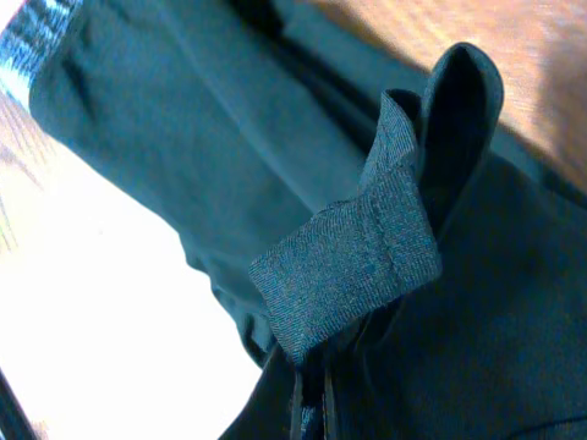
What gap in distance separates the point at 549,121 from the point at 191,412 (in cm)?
29.7

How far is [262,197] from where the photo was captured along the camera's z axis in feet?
0.737

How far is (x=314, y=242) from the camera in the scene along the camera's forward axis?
7.9cm

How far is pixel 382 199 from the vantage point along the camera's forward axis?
74 millimetres

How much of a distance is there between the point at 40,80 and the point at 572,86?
0.989 feet

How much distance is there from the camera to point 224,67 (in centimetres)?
20.9

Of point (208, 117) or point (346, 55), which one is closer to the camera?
point (346, 55)

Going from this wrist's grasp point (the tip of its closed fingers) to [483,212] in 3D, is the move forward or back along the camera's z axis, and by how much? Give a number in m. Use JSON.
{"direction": "forward", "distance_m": 0.085}

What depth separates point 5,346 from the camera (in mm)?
409

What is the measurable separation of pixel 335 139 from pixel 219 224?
0.086 meters

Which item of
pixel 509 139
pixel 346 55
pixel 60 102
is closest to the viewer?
pixel 509 139

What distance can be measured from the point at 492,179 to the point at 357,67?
89 millimetres

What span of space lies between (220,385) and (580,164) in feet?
0.837

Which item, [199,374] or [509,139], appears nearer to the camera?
[509,139]

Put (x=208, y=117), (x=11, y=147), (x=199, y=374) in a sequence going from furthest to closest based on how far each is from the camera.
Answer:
(x=11, y=147), (x=199, y=374), (x=208, y=117)

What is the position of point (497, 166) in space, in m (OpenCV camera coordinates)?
(0.095, -0.025, 0.180)

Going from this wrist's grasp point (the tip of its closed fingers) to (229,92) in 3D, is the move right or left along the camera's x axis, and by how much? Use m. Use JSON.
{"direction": "left", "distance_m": 0.038}

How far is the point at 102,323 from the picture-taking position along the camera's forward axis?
1.098 feet

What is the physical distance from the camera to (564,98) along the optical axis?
16.9 cm

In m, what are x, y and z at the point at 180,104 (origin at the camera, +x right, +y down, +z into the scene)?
(-0.068, -0.071, 0.245)

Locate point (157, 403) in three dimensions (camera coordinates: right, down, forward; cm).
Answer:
(-10.6, 14.4, 31.5)

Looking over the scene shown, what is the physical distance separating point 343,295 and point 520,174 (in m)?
0.145

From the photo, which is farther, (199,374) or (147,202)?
(199,374)

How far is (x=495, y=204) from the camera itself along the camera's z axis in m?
0.179

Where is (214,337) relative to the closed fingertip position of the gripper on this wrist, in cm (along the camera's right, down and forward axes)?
(-5.9, 4.8, 18.5)

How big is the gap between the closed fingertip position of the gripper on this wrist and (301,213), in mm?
127

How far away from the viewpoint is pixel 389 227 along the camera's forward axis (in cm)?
7.3
